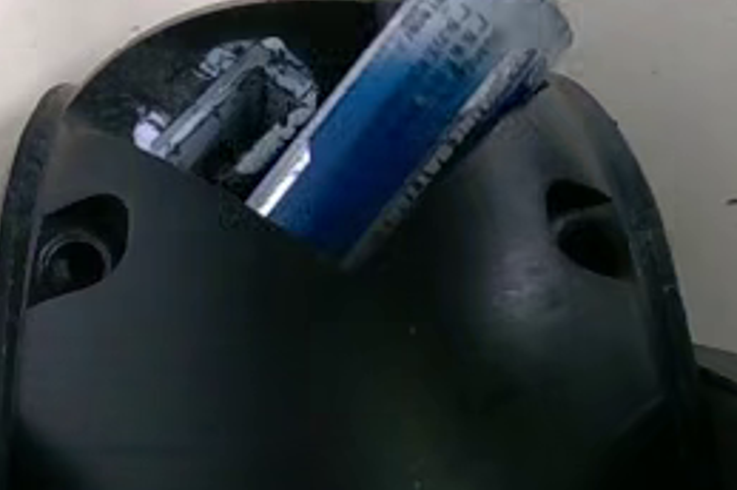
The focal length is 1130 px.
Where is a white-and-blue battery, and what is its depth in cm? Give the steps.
Position in the image: (468, 47)
Edge pixels: (356, 64), (459, 146)
Apparent size = √((459 − 356)² + (146 − 64)²) = 132 px
True size ≈ 1.1 cm
Distance from the camera = focal length × true size ÷ apparent size = 1130 × 1.1 ÷ 132 = 9.4 cm
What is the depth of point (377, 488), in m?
0.08
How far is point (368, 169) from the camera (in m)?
0.09
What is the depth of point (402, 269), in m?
0.09
